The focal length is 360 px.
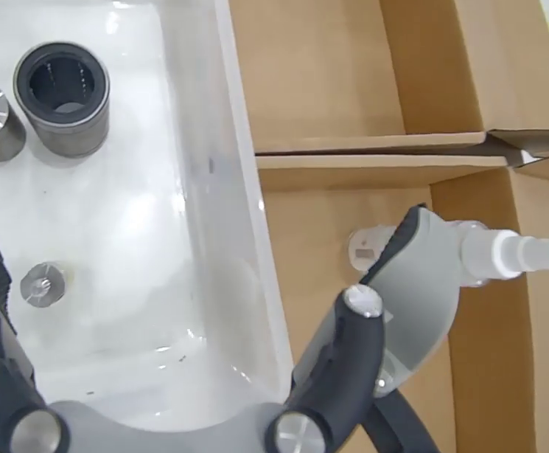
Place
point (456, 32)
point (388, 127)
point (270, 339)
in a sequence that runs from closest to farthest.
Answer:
1. point (270, 339)
2. point (456, 32)
3. point (388, 127)

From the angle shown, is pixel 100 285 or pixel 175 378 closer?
pixel 100 285

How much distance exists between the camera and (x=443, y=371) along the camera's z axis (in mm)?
353

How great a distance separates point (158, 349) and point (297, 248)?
13.2 cm

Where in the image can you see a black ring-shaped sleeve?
(63,105)

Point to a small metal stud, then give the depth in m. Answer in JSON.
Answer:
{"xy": [43, 283], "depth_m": 0.175}

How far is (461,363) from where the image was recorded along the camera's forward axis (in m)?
0.348

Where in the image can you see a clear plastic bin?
(232, 131)

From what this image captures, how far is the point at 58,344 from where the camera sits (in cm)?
21.8

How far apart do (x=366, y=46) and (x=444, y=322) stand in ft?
1.022

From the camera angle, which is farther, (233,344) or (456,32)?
(456,32)

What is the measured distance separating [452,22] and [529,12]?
251 mm

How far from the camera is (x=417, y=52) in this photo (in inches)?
12.96

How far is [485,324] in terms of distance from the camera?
329mm

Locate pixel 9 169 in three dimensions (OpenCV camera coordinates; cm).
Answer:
(-18.3, -3.8, 20.7)

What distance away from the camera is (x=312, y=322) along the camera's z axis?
0.299m

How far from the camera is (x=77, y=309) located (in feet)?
0.737

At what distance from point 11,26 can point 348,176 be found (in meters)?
0.275

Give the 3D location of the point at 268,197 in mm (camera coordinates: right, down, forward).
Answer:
(-7, -23, 289)

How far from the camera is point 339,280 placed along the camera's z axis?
312mm
